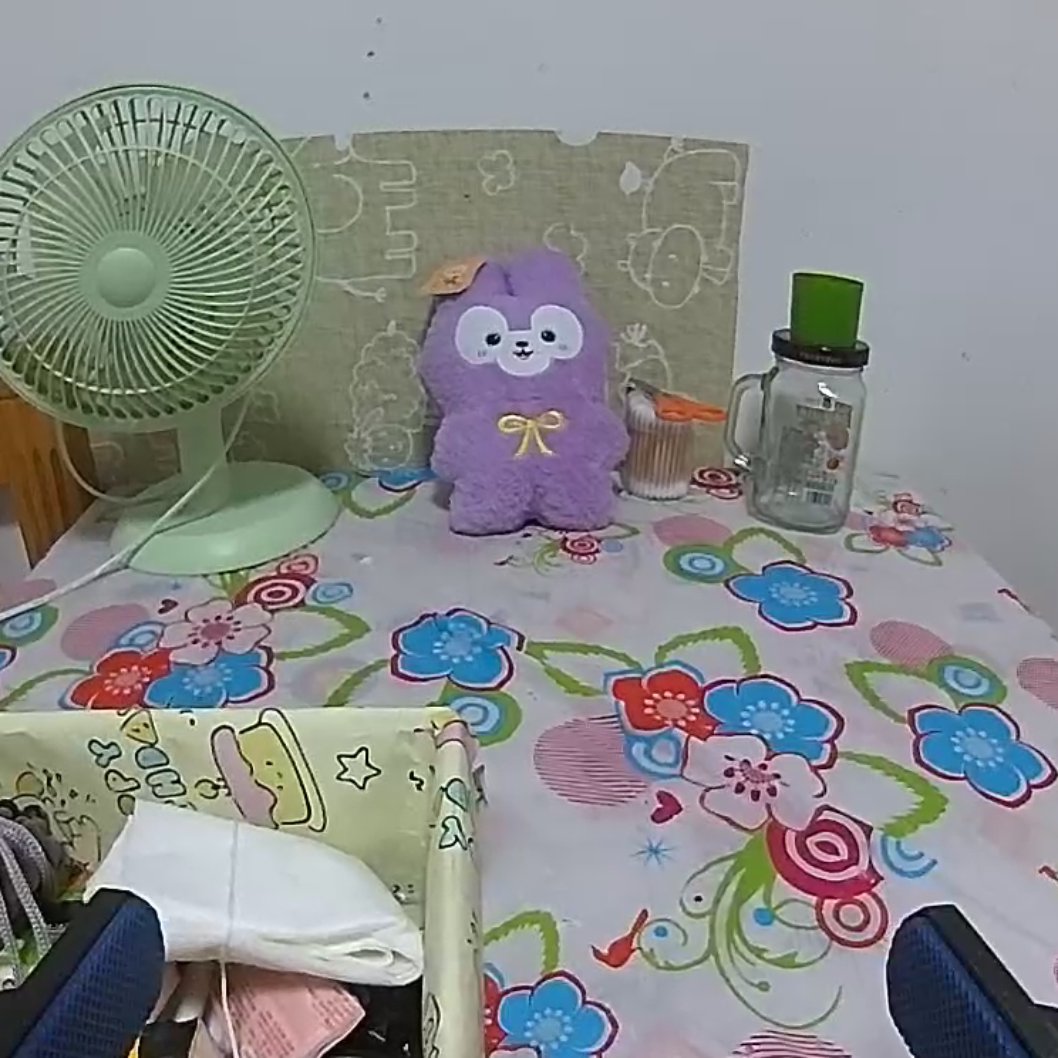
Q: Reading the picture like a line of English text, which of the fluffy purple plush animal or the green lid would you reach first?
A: The fluffy purple plush animal
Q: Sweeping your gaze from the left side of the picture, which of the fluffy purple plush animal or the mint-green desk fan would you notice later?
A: The fluffy purple plush animal
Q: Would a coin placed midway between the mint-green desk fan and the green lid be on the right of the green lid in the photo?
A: No
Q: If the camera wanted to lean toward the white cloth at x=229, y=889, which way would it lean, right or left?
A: Left
